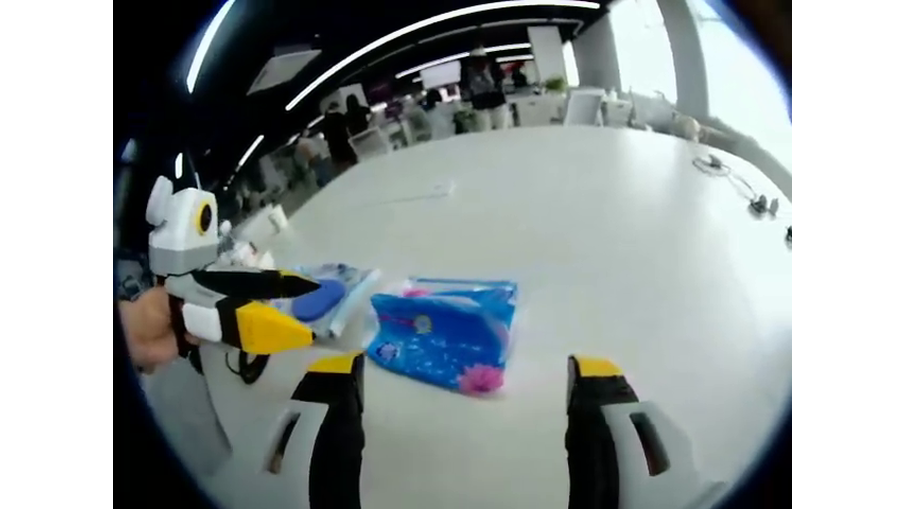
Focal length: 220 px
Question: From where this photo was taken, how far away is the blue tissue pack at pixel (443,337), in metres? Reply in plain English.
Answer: That's 0.18 metres.

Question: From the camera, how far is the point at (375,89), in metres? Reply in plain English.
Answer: It's 2.56 metres away.

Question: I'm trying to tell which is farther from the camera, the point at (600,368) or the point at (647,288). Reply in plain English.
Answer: I'd go with the point at (647,288).

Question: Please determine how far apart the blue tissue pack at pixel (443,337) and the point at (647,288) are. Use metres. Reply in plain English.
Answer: The distance is about 0.20 metres.

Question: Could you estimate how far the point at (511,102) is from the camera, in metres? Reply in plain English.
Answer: Approximately 2.29 metres.

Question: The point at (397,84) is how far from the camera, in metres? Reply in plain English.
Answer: About 2.63 metres from the camera.

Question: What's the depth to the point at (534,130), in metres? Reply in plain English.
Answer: It's 0.70 metres away.

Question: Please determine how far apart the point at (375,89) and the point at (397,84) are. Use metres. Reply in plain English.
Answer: Best guess: 0.36 metres.

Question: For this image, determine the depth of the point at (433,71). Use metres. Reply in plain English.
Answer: Its depth is about 2.39 metres.

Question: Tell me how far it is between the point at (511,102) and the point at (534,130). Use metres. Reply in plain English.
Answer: Somewhere around 2.22 metres.

